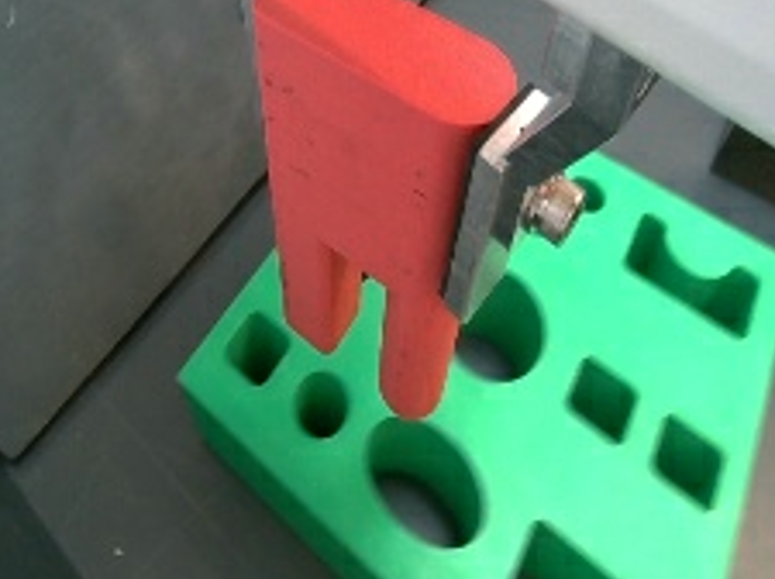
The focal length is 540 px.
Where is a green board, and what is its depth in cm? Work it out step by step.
Location: (590, 491)
Endpoints: (186, 362), (748, 485)
Size in pixels = √((748 − 186)² + (485 − 362)²) = 575 px
True size ≈ 25.8 cm
Distance from the camera = focal length × true size ÷ size in pixels = 540 × 25.8 ÷ 575 = 24.2 cm
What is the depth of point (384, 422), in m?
0.252
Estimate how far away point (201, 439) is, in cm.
30.1
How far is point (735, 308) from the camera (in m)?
0.296
